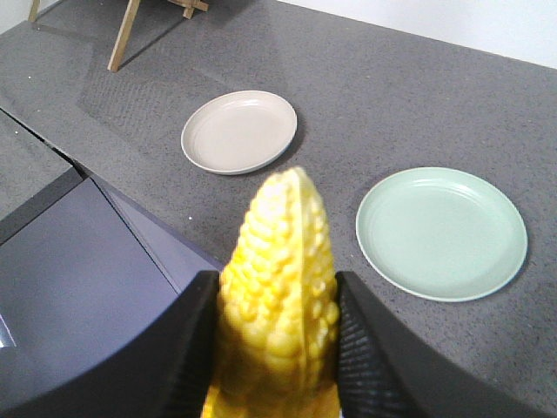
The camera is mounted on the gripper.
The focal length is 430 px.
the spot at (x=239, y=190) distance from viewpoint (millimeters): 678
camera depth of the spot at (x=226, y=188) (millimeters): 684
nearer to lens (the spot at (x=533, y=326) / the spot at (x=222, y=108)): spot at (x=533, y=326)
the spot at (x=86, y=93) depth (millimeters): 929
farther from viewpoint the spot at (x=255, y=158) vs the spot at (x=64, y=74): spot at (x=64, y=74)
